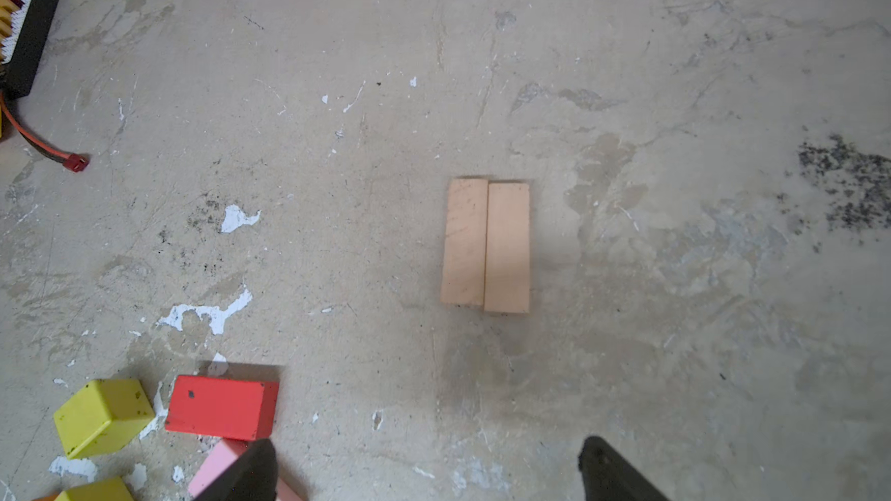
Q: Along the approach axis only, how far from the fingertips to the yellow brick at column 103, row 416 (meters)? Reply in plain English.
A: To be level with the yellow brick at column 103, row 416, the gripper must still advance 0.077 meters.
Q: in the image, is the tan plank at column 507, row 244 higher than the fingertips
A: Yes.
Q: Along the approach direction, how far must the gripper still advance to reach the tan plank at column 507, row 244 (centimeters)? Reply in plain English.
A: Looking down the gripper's axis, the fingertips are behind the tan plank at column 507, row 244 by 12.2 centimeters.
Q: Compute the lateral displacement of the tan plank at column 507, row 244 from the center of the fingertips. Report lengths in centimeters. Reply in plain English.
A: The lateral shift required before the jaws line up with the tan plank at column 507, row 244 is 4.9 centimeters to the right.
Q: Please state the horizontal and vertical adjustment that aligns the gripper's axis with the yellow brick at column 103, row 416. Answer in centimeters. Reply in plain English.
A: The in-plane displacement from the gripper axis to the yellow brick at column 103, row 416 amounts to 18.1 centimeters to the left and 7.2 centimeters down.
